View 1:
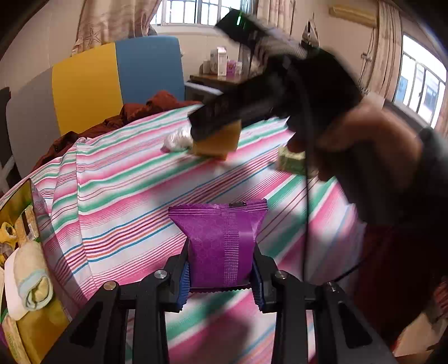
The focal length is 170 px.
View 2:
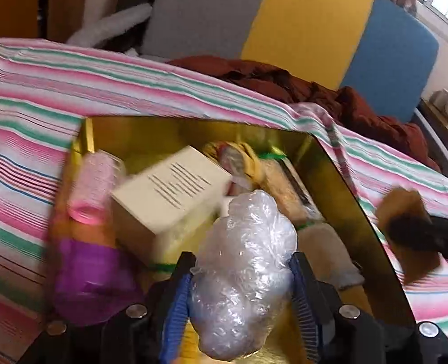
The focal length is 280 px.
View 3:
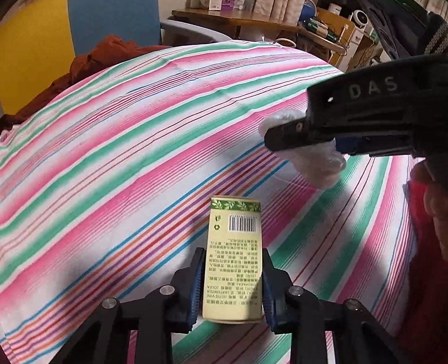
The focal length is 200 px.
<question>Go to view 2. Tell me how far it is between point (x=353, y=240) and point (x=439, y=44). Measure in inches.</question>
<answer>57.0</answer>
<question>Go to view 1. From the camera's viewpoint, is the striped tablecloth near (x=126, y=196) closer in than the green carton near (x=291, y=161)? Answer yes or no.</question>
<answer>Yes</answer>
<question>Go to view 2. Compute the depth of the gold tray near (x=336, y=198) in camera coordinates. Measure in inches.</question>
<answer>11.4</answer>
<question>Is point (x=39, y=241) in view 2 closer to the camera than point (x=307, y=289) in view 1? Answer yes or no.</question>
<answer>No</answer>
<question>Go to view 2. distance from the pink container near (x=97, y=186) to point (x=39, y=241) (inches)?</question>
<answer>3.0</answer>
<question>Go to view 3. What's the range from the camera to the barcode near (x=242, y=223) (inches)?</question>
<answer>4.1</answer>
